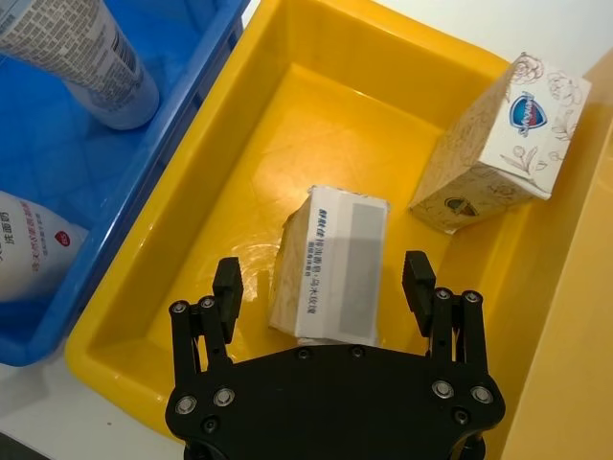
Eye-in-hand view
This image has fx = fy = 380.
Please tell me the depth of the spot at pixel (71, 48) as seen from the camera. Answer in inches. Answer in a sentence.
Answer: In this image, the depth of the spot at pixel (71, 48) is roughly 6.9 in.
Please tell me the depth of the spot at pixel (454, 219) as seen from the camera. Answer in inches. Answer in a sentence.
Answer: In this image, the depth of the spot at pixel (454, 219) is roughly 8.8 in.
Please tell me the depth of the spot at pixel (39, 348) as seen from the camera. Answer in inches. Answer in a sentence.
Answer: In this image, the depth of the spot at pixel (39, 348) is roughly 6.7 in.
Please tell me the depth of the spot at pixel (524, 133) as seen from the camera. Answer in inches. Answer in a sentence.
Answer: In this image, the depth of the spot at pixel (524, 133) is roughly 6.3 in.
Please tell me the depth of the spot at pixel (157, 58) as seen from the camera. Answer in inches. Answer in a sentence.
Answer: In this image, the depth of the spot at pixel (157, 58) is roughly 10.6 in.
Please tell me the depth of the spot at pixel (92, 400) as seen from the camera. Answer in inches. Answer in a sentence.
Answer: In this image, the depth of the spot at pixel (92, 400) is roughly 9.3 in.
